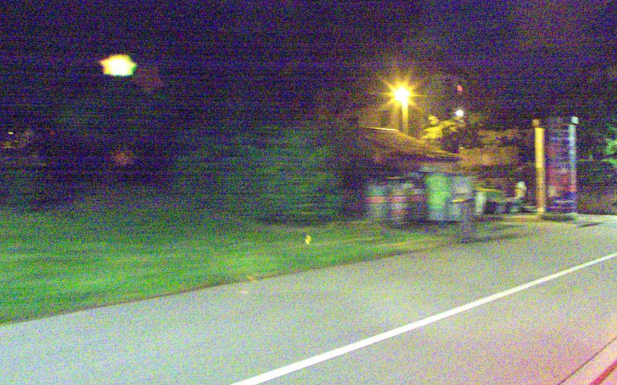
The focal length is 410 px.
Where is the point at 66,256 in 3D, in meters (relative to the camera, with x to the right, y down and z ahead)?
(-4.46, 1.12, 7.82)

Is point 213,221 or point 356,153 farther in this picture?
point 356,153

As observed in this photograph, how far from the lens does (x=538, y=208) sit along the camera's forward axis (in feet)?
67.5

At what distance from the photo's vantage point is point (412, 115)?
35.7 m

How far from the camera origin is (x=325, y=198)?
12.1 m

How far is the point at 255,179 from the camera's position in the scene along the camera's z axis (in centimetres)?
1190

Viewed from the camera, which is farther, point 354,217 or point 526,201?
point 526,201

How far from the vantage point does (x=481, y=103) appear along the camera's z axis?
92.6 ft

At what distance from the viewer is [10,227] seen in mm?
10179

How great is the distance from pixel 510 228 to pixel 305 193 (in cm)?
710

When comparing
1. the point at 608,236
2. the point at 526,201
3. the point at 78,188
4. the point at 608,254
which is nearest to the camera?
the point at 608,254

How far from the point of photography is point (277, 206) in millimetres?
12023

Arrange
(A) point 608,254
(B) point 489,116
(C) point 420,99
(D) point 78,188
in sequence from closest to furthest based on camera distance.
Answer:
(A) point 608,254
(D) point 78,188
(B) point 489,116
(C) point 420,99

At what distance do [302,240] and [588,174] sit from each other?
690 inches

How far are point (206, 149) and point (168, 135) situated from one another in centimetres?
267

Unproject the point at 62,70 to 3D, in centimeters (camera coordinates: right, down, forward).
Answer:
(-647, -309, 1104)

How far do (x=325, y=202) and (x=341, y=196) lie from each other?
2.73 feet

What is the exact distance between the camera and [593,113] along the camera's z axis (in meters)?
20.9

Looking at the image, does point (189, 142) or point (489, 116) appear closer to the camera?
point (189, 142)

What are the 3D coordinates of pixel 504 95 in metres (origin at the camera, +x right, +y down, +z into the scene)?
(13.22, -6.30, 26.99)

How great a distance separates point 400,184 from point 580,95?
54.1ft

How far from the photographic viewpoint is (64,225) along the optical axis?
1060 cm

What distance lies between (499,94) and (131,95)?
23.7 meters
